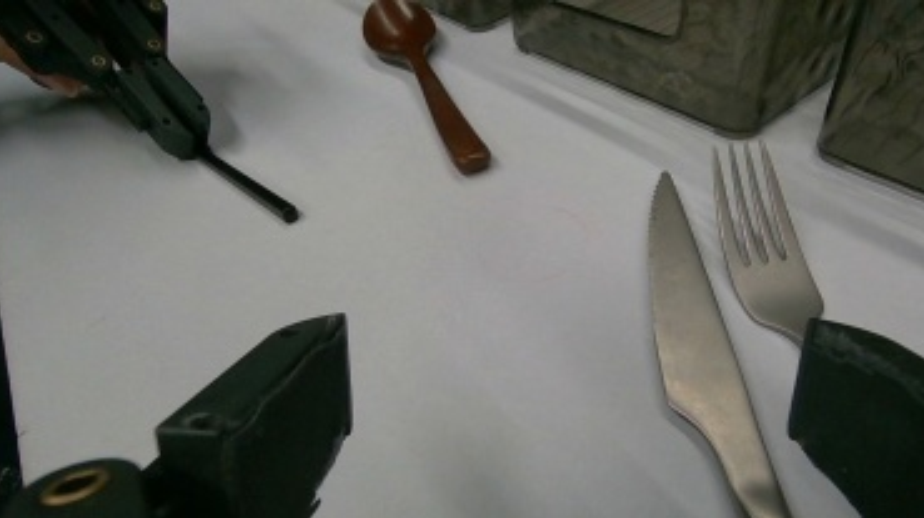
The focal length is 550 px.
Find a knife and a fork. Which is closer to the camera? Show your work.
Knife: pixel (704, 364), depth ≈ 15.2 cm
Fork: pixel (764, 259), depth ≈ 17.8 cm
Compare the depths: 15.2 < 17.8
Answer: knife
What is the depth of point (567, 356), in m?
0.16
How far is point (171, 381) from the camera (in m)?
0.18
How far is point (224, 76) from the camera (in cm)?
33.9
